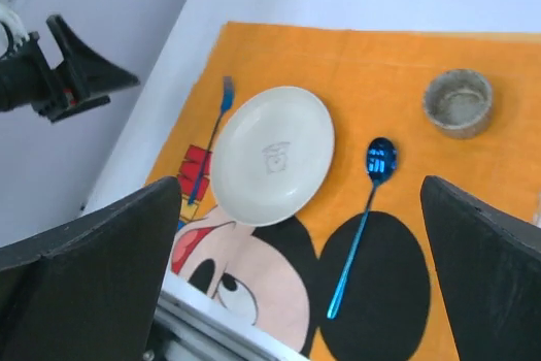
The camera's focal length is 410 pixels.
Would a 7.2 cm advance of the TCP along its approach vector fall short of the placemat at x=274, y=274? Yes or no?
Yes
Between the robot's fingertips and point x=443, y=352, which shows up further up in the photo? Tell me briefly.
The robot's fingertips are further up in the photo.
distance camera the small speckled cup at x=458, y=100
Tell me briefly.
46.2 cm, roughly.
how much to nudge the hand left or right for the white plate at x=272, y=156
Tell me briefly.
That's 4.8 cm left.
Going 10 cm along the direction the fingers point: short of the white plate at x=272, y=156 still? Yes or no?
Yes
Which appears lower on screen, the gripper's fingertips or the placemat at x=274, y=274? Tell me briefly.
In the image, the placemat at x=274, y=274 appears lower than the gripper's fingertips.
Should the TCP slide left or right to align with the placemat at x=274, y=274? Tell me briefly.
Left for the placemat at x=274, y=274.
